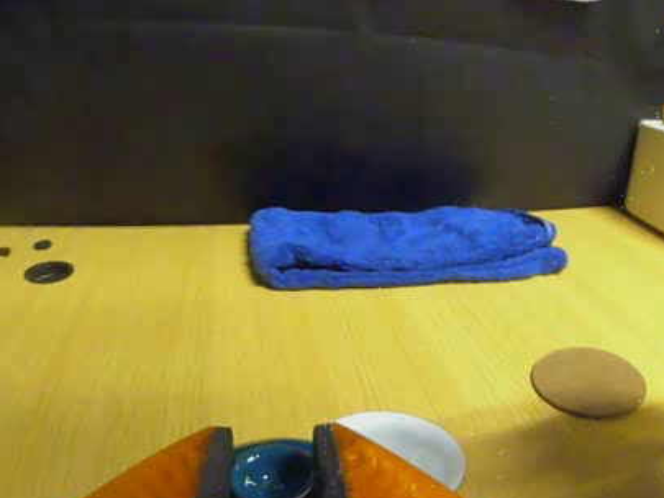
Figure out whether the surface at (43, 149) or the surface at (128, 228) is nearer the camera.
surface at (43, 149)
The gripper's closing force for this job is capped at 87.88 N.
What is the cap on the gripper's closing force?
The closing force is capped at 87.88 N.
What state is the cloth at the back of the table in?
Folded into a long strip
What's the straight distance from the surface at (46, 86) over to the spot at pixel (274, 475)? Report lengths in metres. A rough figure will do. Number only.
0.51
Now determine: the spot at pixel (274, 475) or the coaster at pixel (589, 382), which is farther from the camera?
coaster
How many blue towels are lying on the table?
There is one blue towel on the table.
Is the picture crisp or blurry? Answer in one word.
Blurry
